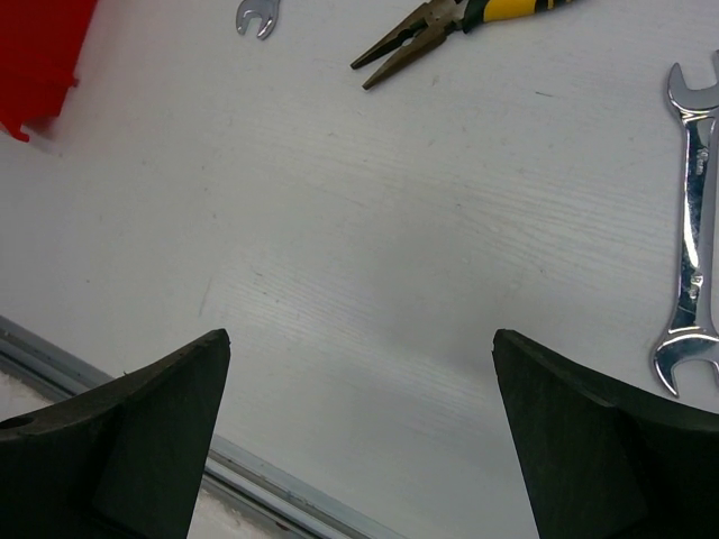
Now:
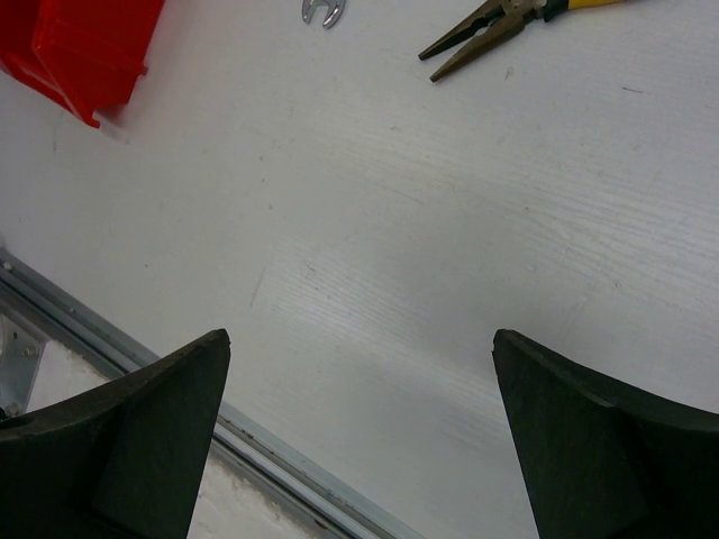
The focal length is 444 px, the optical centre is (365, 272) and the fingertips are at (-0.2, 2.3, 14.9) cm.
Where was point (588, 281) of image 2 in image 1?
[516, 269]
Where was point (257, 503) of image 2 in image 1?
[217, 512]
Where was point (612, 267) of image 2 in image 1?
[537, 255]
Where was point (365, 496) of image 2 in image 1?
[326, 494]
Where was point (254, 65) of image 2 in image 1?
[190, 76]
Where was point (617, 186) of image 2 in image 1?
[536, 181]
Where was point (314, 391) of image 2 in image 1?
[267, 394]
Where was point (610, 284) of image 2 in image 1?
[536, 271]
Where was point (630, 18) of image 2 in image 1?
[538, 30]
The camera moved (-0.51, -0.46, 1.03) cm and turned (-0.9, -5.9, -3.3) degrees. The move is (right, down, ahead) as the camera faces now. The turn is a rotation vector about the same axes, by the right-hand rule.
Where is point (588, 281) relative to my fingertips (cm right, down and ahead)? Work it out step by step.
In image 1: (516, 269)
Lens distortion: small
Corrected for the turn = (516, 269) rotated by (0.9, 5.9, 3.3) degrees = (569, 272)
Shift in x = 569 - 588 = -19 px
Pixels from centre = 569 - 365 = 204 px
Depth = (focal length * move right - pixels from centre * move ahead) / shift = (444 * (-0.51) - 204 * 1.03) / (-19) = (-226.44 - 210.12) / (-19) = -436.56 / (-19) = 23.0 cm
Right of the camera = (x - centre x) * depth / focal length = (588 - 365) * 23.0 / 444 = 11.6 cm
Down from the camera = (y - centre y) * depth / focal length = (281 - 272) * 23.0 / 444 = 0.5 cm
From the fingertips = (right, down, depth) - fingertips = (11.6, 0.5, 23.0) - (-0.2, 2.3, 14.9) = (11.8, -1.8, 8.1) cm
Between the fingers? no
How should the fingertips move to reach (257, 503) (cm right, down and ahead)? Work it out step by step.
In image 1: (217, 512)
Lens distortion: small
Corrected for the turn = (217, 512) rotated by (0.9, 5.9, 3.3) degrees = (255, 489)
Shift in y = 489 - 503 = -14 px
Pixels from centre = 489 - 272 = 217 px
Depth = (focal length * move down - pixels from centre * move ahead) / shift = (444 * (-0.46) - 217 * 1.03) / (-14) = (-204.24 - 223.51) / (-14) = -427.75 / (-14) = 30.6 cm
Right of the camera ~ -7.5 cm
Down from the camera ~ 16.1 cm
From the fingertips = (right, down, depth) - fingertips = (-7.5, 16.1, 30.6) - (-0.2, 2.3, 14.9) = (-7.3, 13.8, 15.7) cm
Between the fingers? no
